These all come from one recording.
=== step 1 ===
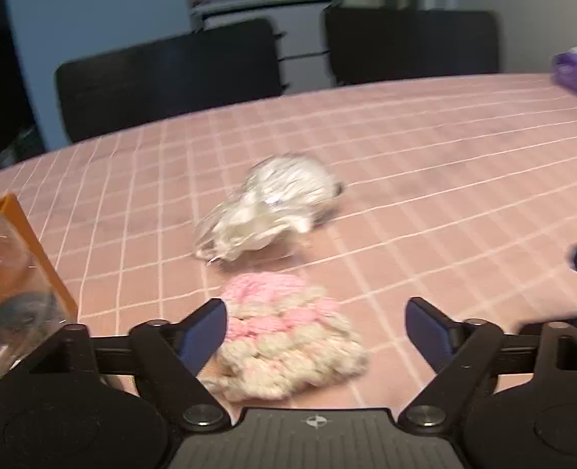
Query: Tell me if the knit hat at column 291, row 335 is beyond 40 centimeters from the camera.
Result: no
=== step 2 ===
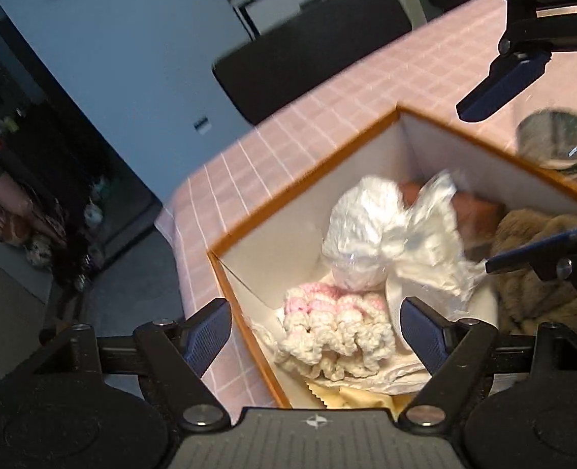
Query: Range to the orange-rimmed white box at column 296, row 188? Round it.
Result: ~32 centimeters
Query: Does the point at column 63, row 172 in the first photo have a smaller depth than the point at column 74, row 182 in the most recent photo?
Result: yes
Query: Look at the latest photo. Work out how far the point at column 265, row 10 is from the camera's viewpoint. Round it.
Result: ~175 centimeters
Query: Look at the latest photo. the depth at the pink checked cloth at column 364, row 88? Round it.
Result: ~60 centimeters
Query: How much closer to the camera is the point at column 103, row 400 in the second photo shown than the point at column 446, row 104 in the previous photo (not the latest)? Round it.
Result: 49 centimeters
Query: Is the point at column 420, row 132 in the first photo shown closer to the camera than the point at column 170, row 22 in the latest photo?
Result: yes
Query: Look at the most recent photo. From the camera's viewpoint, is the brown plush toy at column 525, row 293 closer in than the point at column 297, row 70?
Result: yes
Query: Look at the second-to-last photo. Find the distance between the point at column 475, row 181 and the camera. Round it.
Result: ~38 centimeters
